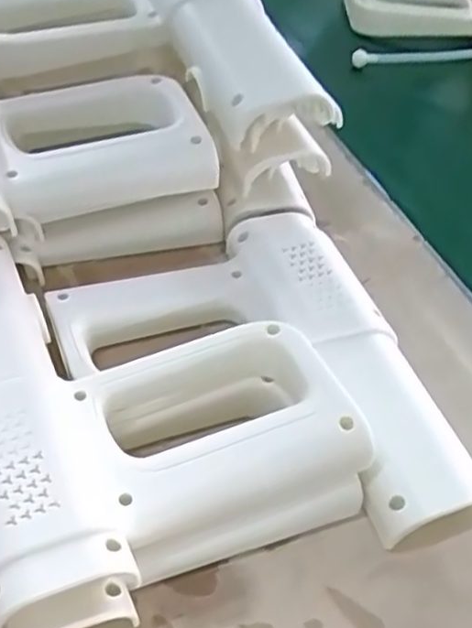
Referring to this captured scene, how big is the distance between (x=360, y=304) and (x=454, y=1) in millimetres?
410

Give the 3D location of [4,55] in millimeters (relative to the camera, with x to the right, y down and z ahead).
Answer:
(-140, -156, 411)

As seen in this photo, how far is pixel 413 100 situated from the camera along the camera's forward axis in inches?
23.96

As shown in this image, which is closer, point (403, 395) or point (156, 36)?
point (403, 395)

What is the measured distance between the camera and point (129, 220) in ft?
1.407

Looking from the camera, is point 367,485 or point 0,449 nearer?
point 0,449

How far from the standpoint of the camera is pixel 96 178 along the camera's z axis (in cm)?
37.5

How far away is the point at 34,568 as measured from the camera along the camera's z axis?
0.843 ft

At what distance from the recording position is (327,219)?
18.25 inches

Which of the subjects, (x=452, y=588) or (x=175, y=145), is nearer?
(x=452, y=588)

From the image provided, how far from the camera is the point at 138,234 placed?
1.425 ft

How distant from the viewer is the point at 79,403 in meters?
0.317

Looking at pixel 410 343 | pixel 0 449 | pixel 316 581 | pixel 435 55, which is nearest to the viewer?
pixel 0 449

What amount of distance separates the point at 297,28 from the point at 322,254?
1.418 ft

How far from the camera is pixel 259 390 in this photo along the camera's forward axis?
1.166ft

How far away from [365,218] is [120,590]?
290 millimetres

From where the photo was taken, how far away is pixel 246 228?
1.375 ft

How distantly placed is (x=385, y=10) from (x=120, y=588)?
564mm

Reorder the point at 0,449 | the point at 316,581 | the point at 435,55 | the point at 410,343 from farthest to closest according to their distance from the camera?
the point at 435,55 > the point at 410,343 > the point at 316,581 > the point at 0,449

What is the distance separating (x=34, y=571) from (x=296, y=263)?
0.223 meters

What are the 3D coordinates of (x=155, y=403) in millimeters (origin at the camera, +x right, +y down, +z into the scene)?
(-41, 46, 344)

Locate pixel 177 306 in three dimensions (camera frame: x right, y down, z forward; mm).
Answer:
(-34, -4, 395)

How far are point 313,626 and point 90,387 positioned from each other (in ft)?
0.496
